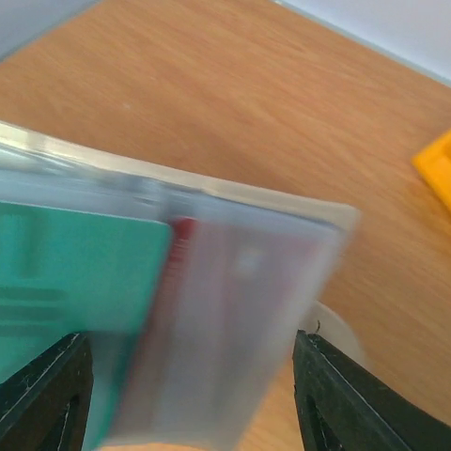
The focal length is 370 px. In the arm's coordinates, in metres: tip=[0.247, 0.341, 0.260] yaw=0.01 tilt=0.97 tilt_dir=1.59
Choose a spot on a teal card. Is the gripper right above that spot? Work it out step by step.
Teal card: pixel (1, 277)
Spot straight below the gripper: (193, 366)
Offset right in the picture: about -0.041 m
Offset up in the picture: about 0.011 m
Picture right, in the arm's axes = (cos(yaw), sin(yaw)) = (cos(0.01), sin(0.01)) = (1.000, 0.010)
Picture up, in the arm's axes = (-sin(yaw), cos(yaw)) = (-0.010, 1.000)
Move = offset right * picture right + offset up * picture up = -0.041 * (1.000, 0.010) + 0.011 * (-0.010, 1.000) = (-0.041, 0.011) m
Target = tip + move = (0.247, 0.341) + (-0.041, 0.011) = (0.206, 0.352) m
Length of the move = sqrt((-0.041)^2 + 0.011^2) = 0.042 m
Lined up (within 0.02 m)? 0.042 >= 0.02, so no
